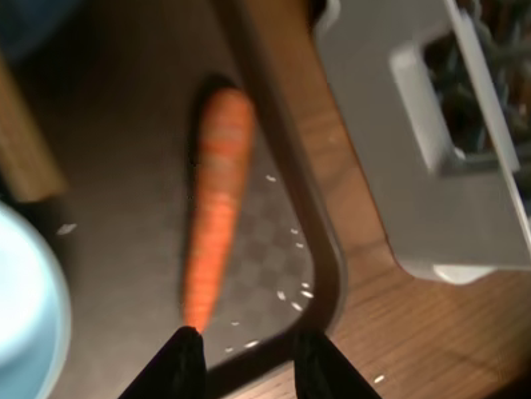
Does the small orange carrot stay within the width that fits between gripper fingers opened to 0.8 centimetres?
No.

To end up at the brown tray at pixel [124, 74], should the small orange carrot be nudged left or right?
Left.

